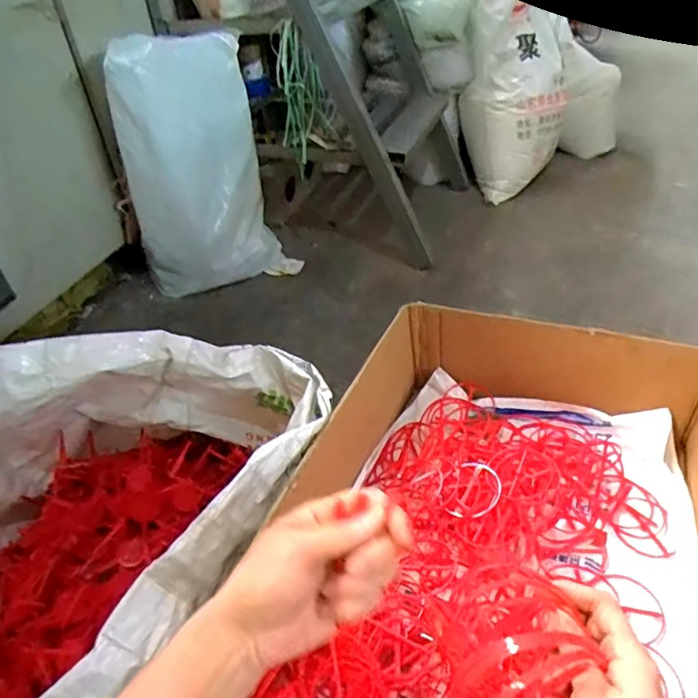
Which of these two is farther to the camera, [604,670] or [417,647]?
[417,647]

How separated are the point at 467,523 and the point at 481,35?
1.447 m

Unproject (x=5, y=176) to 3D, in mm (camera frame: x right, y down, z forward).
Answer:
(-630, -317, 973)

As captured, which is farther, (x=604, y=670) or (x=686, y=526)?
(x=686, y=526)

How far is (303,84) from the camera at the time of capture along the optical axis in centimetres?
129.7

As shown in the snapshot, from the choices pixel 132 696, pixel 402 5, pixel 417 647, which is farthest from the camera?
pixel 402 5

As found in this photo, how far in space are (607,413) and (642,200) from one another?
1101mm

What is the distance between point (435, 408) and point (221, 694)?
62.9cm

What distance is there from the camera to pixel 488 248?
1477mm

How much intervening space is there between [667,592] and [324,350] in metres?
0.826

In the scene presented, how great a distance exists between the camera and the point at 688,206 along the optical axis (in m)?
1.589

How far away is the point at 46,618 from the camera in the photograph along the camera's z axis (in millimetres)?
716

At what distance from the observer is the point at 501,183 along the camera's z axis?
1.695 m

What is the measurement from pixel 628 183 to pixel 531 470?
1387 millimetres

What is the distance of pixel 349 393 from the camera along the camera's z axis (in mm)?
746

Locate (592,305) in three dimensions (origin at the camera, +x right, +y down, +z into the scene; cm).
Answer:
(61.9, -11.1, 134.8)

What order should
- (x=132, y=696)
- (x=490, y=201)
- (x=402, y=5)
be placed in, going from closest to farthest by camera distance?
(x=132, y=696)
(x=402, y=5)
(x=490, y=201)

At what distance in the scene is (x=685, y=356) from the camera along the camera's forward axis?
2.455 feet

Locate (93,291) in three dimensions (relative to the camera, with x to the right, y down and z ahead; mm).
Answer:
(-652, -146, 1355)

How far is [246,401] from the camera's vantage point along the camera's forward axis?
2.872ft

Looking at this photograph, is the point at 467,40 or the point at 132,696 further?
the point at 467,40

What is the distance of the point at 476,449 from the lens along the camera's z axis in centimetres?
81.6

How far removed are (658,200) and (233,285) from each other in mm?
1311
